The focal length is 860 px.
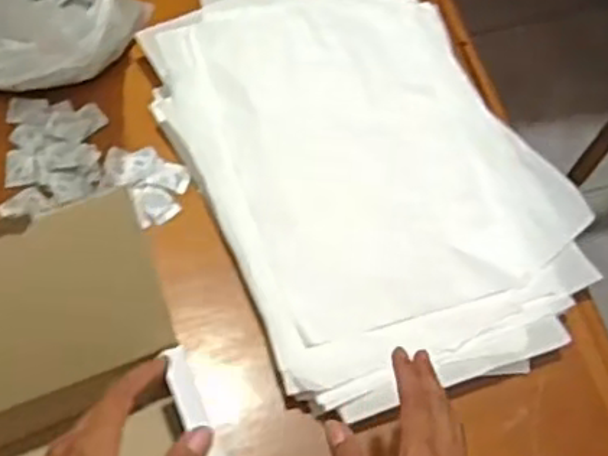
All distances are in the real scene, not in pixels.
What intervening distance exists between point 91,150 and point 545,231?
43.1 cm

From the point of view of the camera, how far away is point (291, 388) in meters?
0.735

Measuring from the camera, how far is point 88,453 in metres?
0.471

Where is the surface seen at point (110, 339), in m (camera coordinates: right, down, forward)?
(-0.149, 0.086, 0.643)

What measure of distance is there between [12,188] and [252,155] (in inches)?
9.17

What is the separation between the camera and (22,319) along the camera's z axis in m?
0.609

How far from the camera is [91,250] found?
24.18 inches

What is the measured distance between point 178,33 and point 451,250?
13.24 inches

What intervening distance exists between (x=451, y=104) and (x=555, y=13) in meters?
1.232

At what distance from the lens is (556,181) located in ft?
2.770

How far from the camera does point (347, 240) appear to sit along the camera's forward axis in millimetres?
802

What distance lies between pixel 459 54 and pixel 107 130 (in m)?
0.370

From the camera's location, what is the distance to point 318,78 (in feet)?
2.795

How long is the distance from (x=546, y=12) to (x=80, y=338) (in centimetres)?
161.9

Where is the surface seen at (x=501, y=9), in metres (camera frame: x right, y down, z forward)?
(0.440, -0.494, 2.030)

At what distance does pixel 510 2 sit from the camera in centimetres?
201.8

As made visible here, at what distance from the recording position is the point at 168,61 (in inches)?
32.80

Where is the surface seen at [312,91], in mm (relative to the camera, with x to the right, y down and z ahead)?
(6, -132, 843)
